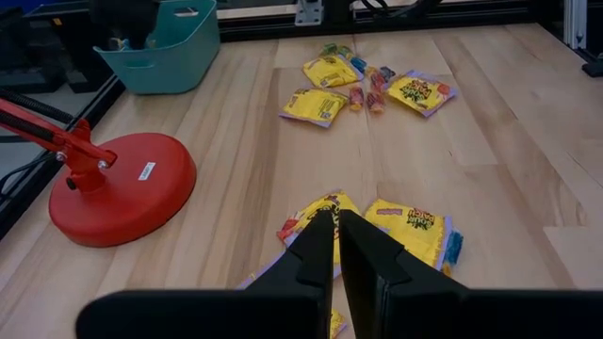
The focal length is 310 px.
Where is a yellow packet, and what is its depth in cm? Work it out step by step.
Position in the image: (330, 71)
Opposite edges: (307, 77), (352, 65)
Apparent span = √((352 − 307)² + (77 − 65)²) = 47 px
Real span ≈ 7.3 cm
Distance = focal length × real span / apparent span = 310 × 7.3 / 47 = 48.1 cm
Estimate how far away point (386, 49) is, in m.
0.526
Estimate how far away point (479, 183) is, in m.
0.310
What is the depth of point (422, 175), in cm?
32.3
